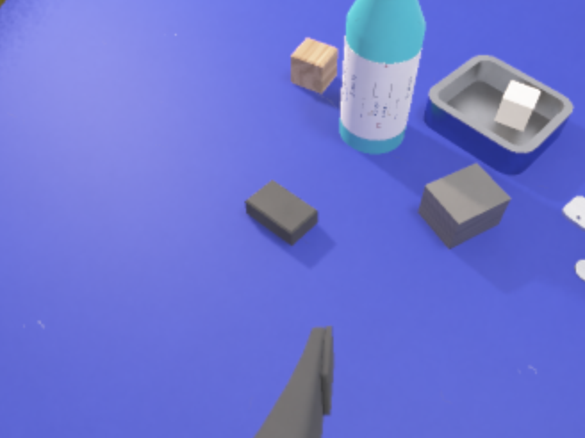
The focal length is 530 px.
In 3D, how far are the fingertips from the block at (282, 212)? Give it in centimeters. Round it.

23 cm

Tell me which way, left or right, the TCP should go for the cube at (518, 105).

right

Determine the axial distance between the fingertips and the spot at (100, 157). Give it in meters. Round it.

0.26 m

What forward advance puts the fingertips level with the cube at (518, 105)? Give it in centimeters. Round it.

31 cm

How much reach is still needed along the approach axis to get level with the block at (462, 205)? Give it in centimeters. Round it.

21 cm

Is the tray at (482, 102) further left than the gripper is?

nope

